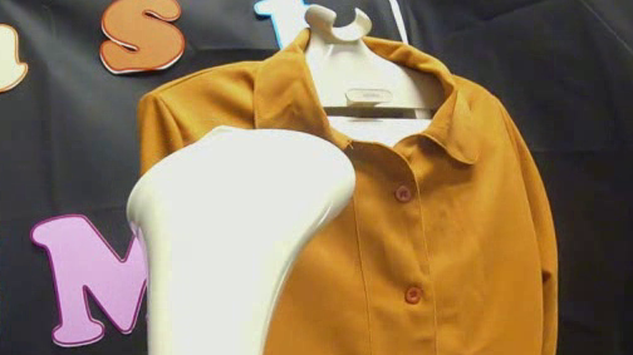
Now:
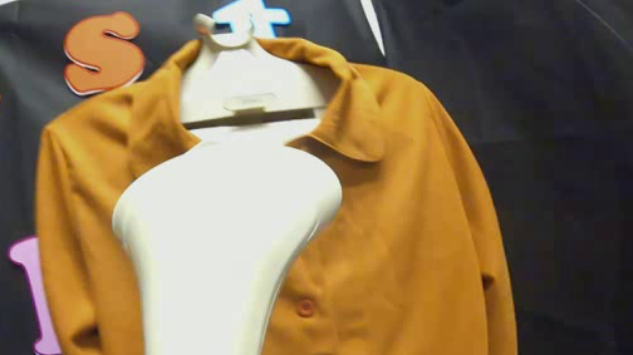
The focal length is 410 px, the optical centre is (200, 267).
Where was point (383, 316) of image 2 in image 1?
[471, 305]
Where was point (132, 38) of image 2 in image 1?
[173, 20]
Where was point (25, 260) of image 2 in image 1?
[51, 241]
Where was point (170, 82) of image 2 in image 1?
[301, 65]
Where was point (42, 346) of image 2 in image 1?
[61, 334]
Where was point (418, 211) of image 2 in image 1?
[499, 212]
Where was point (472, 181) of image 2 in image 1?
[534, 189]
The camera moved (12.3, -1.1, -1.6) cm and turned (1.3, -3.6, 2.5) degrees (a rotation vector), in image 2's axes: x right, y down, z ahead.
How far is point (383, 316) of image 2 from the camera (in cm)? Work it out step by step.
Same point in image 1: (471, 305)
Lens distortion: too large to triangulate
Depth by eye ~ 33.1 cm
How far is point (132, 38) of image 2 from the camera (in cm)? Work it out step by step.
Same point in image 1: (173, 20)
Lens distortion: too large to triangulate
Depth by eye ~ 87.1 cm
